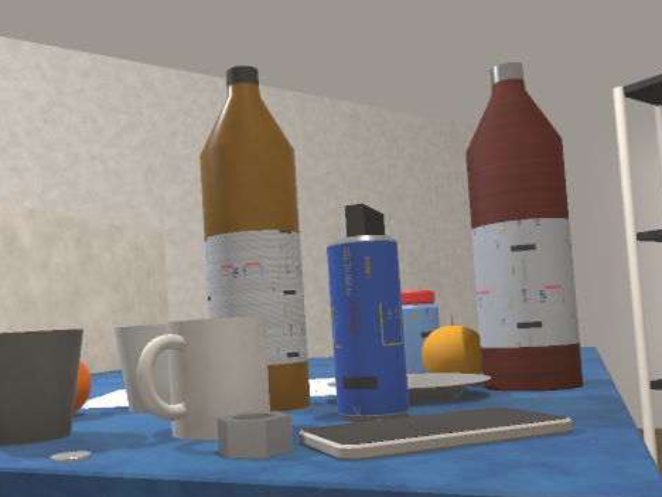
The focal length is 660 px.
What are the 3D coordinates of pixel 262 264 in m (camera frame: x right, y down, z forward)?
(-0.059, 0.014, 0.563)

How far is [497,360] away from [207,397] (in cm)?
31.1

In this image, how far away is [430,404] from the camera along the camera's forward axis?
1.816ft

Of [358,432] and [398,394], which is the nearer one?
[358,432]

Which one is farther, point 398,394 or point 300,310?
point 300,310

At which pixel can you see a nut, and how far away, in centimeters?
(255, 435), 35.6 centimeters

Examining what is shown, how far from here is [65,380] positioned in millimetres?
460

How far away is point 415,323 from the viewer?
2.518 ft

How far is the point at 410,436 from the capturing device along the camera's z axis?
35.6cm

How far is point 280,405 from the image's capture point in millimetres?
552

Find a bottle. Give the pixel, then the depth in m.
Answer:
(256, 234), 0.565 m

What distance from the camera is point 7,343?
17.07 inches

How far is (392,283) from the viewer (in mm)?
488

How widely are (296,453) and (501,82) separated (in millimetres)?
450

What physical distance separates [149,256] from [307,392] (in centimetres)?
106.9

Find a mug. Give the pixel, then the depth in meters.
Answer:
[208, 373], 0.428 meters

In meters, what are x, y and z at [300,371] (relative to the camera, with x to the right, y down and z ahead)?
(-0.027, 0.108, 0.572)

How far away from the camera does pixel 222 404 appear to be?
42.7cm

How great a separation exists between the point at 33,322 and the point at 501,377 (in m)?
0.901
